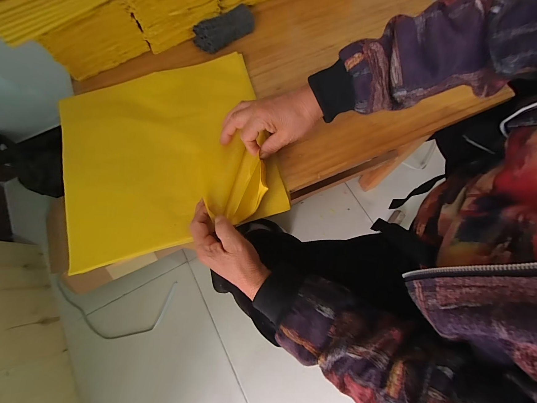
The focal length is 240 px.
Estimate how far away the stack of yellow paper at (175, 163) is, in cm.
37.8
